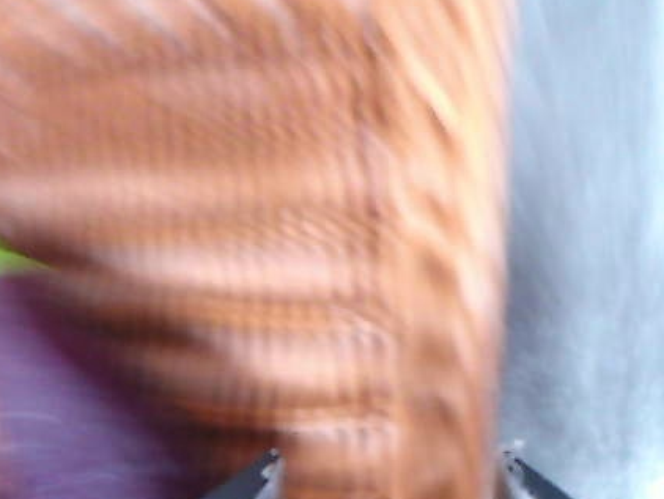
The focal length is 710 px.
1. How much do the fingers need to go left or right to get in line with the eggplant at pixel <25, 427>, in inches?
3.3 in to the left
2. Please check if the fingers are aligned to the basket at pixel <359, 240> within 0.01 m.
no
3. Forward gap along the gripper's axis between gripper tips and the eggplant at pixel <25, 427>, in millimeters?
~25 mm
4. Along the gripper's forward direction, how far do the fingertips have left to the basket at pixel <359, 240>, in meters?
~0.050 m
